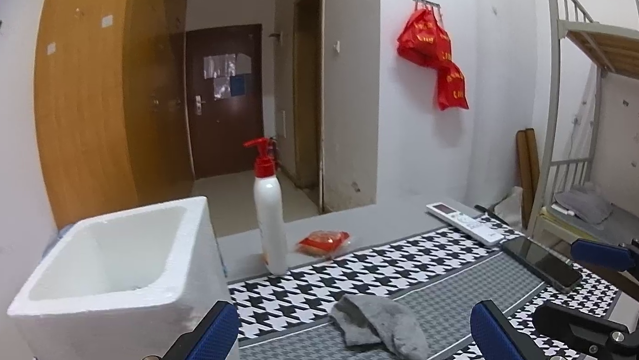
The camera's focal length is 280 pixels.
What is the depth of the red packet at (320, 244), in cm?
47.2
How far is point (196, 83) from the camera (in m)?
2.908
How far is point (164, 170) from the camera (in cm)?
170.9
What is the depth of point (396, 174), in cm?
157.3
